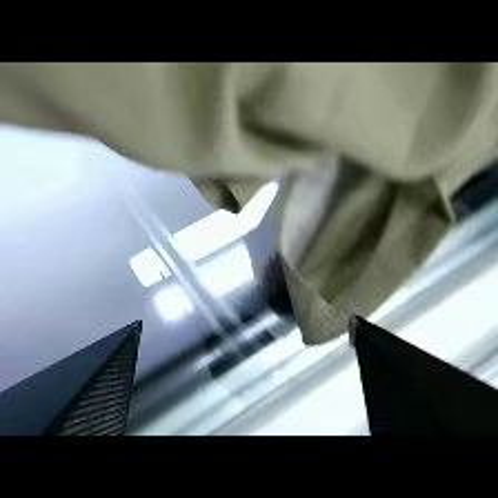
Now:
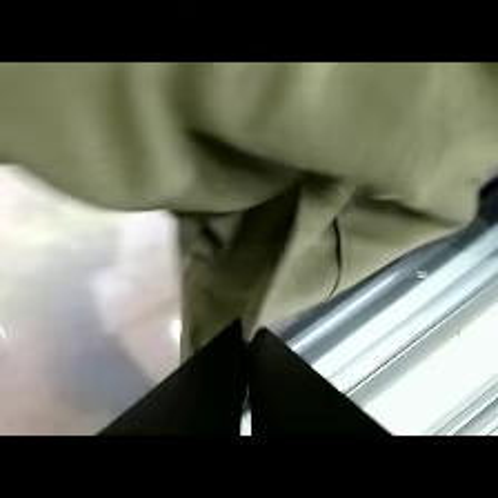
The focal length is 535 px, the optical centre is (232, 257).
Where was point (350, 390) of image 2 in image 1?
[338, 354]
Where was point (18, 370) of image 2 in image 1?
[44, 311]
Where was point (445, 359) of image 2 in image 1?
[426, 331]
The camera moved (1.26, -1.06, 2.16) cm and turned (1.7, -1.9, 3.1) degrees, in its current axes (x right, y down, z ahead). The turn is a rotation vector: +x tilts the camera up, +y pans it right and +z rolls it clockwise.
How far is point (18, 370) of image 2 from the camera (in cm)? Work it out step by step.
In image 1: (44, 311)
Lens distortion: small
Corrected for the turn = (44, 311) rotated by (-1.7, 1.9, -3.1) degrees = (67, 336)
Shift in x = 67 − 18 = 49 px
Pixels from centre = 67 − 232 = -165 px
Depth = (focal length × move right − pixels from centre × move ahead) ÷ shift = (535 × 1.26 − (-165) × 2.16) ÷ 49 = (674.1 − (-356.4)) ÷ 49 = 1030.5 ÷ 49 = 21.0 cm
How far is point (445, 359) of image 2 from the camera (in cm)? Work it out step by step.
In image 1: (426, 331)
Lens distortion: small
Corrected for the turn = (426, 331) rotated by (-1.7, 1.9, -3.1) degrees = (451, 337)
Shift in y = 337 − 359 = -22 px
Pixels from centre = 337 − 257 = 80 px
Depth = (focal length × move down − pixels from centre × move ahead) ÷ shift = (535 × (-1.06) − 80 × 2.16) ÷ (-22) = (-567.1 − 172.8) ÷ (-22) = -739.9 ÷ (-22) = 33.6 cm
